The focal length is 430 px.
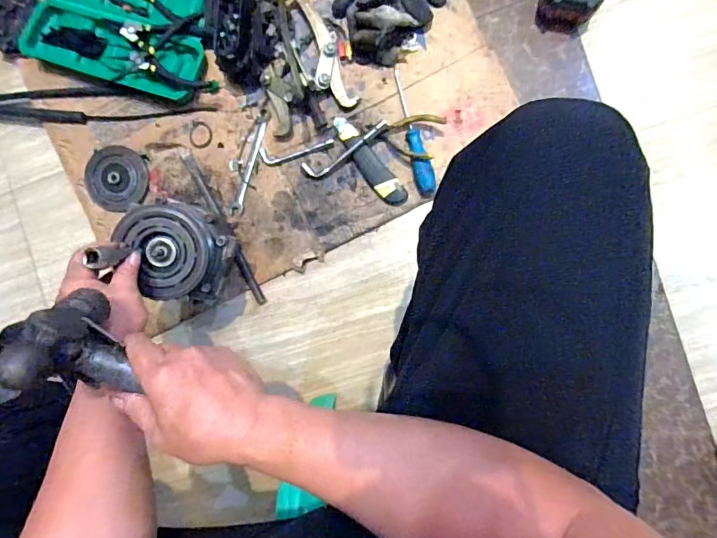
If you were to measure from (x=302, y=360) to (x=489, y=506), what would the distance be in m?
0.48

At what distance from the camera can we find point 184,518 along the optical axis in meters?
0.70

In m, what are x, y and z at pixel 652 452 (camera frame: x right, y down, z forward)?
(0.439, 0.275, 0.646)

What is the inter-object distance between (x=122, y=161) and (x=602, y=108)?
0.70m

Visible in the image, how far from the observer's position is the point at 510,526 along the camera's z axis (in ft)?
0.80

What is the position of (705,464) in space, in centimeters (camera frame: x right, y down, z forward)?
(51.8, 29.1, 64.5)

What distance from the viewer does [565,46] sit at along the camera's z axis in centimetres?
64.3

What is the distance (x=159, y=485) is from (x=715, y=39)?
108.6 cm

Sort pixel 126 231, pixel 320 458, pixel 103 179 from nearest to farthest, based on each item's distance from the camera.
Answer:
pixel 320 458 < pixel 126 231 < pixel 103 179

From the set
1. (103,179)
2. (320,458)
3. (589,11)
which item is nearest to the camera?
(320,458)

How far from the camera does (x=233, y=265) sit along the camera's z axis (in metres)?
0.70

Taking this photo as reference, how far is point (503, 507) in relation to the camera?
0.25 meters

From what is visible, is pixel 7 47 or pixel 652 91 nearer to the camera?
pixel 652 91

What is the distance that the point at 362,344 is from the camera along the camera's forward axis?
0.69 meters

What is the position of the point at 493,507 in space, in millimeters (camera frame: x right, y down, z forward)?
(78, 139, 252)

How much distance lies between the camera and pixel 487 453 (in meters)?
0.27

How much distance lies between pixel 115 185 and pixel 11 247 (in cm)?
23.1

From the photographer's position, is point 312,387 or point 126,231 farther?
point 312,387

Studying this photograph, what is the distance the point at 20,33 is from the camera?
73.4 cm

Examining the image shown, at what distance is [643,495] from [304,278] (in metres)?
0.62

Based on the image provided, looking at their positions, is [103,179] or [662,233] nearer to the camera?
[662,233]

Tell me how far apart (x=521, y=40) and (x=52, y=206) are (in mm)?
822

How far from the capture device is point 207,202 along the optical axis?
705mm
